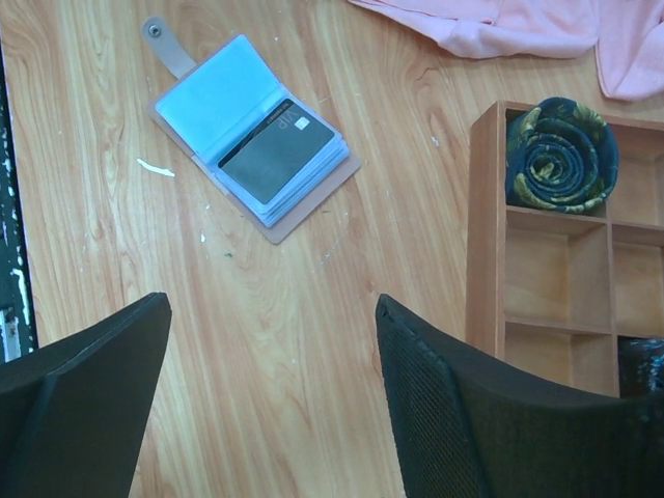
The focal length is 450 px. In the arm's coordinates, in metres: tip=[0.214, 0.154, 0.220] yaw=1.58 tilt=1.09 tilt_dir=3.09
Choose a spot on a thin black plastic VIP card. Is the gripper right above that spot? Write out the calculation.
Thin black plastic VIP card: pixel (278, 147)
Spot straight below the gripper: (251, 330)
Error right in the image ≈ 0.018 m
Error up in the image ≈ 0.144 m
Image right, in the arm's axes = (cos(yaw), sin(yaw)) = (cos(1.58), sin(1.58)) = (-0.009, 1.000)
Image up, in the arm's axes = (-sin(yaw), cos(yaw)) = (-1.000, -0.009)
Move = error right × image right + error up × image up = 0.018 × (-0.009, 1.000) + 0.144 × (-1.000, -0.009) = (-0.144, 0.017) m
New position = tip + move = (0.214, 0.154) + (-0.144, 0.017) = (0.070, 0.171) m
Length of the move = √((-0.144)² + 0.017²) = 0.145 m
Lined up (within 0.02 m)? 0.145 ≥ 0.02, so no
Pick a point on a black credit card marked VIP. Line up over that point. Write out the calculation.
Black credit card marked VIP: pixel (284, 106)
Spot straight below the gripper: (251, 330)
Error right in the image ≈ 0.024 m
Error up in the image ≈ 0.183 m
Image right, in the arm's axes = (cos(yaw), sin(yaw)) = (cos(1.58), sin(1.58)) = (-0.009, 1.000)
Image up, in the arm's axes = (-sin(yaw), cos(yaw)) = (-1.000, -0.009)
Move = error right × image right + error up × image up = 0.024 × (-0.009, 1.000) + 0.183 × (-1.000, -0.009) = (-0.183, 0.022) m
New position = tip + move = (0.214, 0.154) + (-0.183, 0.022) = (0.031, 0.176) m
Length of the move = √((-0.183)² + 0.022²) = 0.184 m
Already lined up (within 0.02 m)? 0.184 ≥ 0.02, so no
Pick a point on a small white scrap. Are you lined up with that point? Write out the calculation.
Small white scrap: pixel (165, 171)
Spot straight below the gripper: (251, 330)
Error right in the image ≈ -0.074 m
Error up in the image ≈ 0.129 m
Image right, in the arm's axes = (cos(yaw), sin(yaw)) = (cos(1.58), sin(1.58)) = (-0.009, 1.000)
Image up, in the arm's axes = (-sin(yaw), cos(yaw)) = (-1.000, -0.009)
Move = error right × image right + error up × image up = -0.074 × (-0.009, 1.000) + 0.129 × (-1.000, -0.009) = (-0.128, -0.075) m
New position = tip + move = (0.214, 0.154) + (-0.128, -0.075) = (0.086, 0.079) m
Length of the move = √((-0.128)² + (-0.075)²) = 0.148 m
Lined up (within 0.02 m)? 0.148 ≥ 0.02, so no
